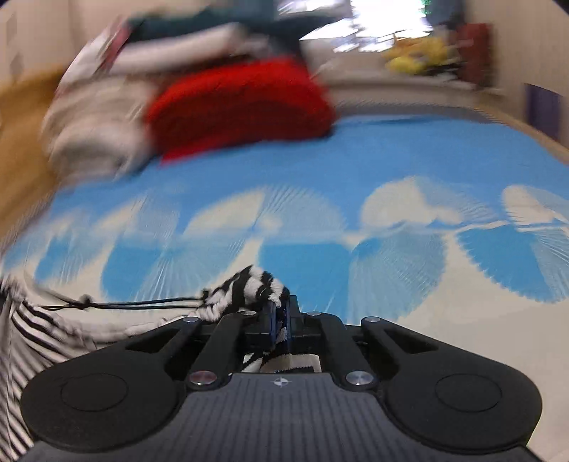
which is nearer, the spot at [431, 308] or the spot at [139, 159]
spot at [431, 308]
Which is farther away in this picture, the drawstring @ [142, 303] or the spot at [65, 135]?
spot at [65, 135]
Tell me the distance between the camera and the spot at [435, 160]. Answer in mm. Leave out the unit.
537
Roughly how far is the spot at [65, 135] from the spot at [435, 160] in the actual scene? Answer in mm. Leave out the unit.
1256
Please give distance of the spot at [148, 30] from the spot at [308, 259]. Answer in mm. Leave out the unit.
1049
